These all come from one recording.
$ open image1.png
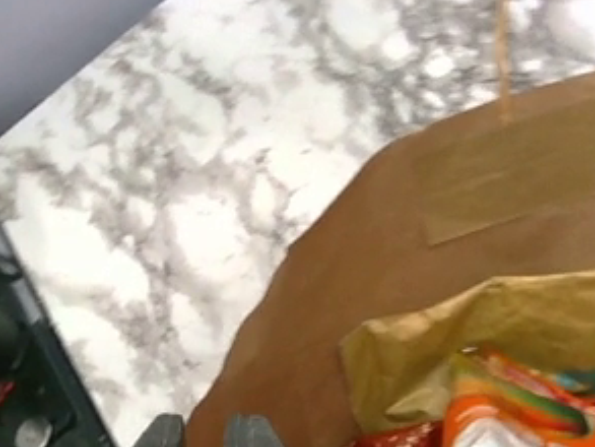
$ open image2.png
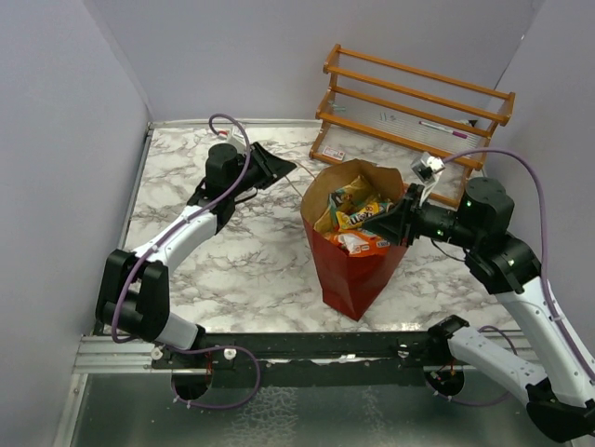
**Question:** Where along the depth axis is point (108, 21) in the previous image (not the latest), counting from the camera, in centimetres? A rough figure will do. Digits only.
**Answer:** 83

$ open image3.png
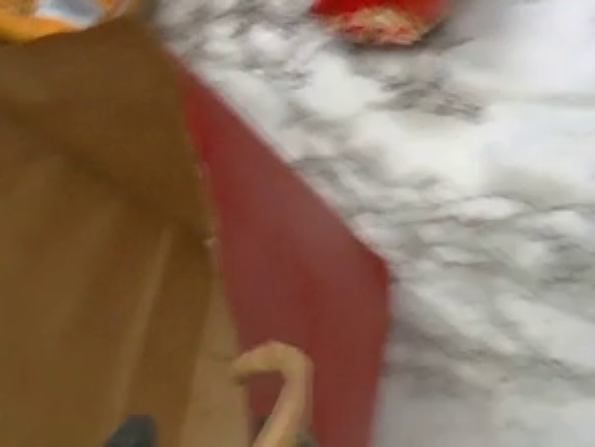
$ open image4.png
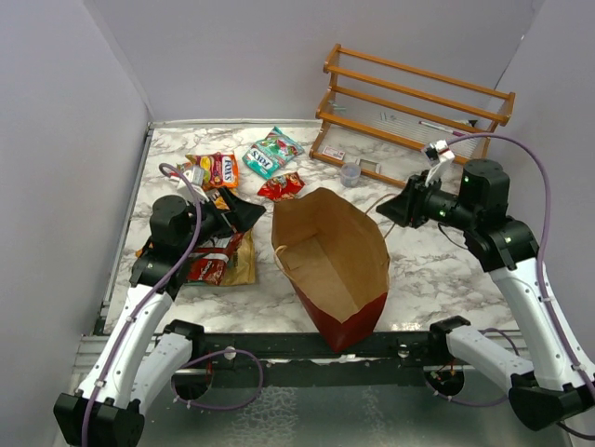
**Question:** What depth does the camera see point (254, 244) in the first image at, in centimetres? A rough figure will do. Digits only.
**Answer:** 60

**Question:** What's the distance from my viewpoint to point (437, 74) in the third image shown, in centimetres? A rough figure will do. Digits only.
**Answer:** 51

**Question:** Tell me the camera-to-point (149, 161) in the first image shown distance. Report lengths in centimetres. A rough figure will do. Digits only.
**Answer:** 69

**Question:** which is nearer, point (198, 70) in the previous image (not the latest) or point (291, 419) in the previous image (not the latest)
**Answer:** point (291, 419) in the previous image (not the latest)

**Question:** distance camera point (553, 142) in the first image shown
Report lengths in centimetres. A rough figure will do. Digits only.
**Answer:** 32

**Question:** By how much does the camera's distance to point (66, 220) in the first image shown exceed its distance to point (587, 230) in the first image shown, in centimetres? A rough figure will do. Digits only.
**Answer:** 36

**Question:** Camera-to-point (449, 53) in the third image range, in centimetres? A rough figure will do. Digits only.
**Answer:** 51

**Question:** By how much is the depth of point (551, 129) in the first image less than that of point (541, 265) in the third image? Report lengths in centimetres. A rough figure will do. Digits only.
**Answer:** 12

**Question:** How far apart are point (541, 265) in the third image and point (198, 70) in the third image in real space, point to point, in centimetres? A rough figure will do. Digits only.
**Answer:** 28

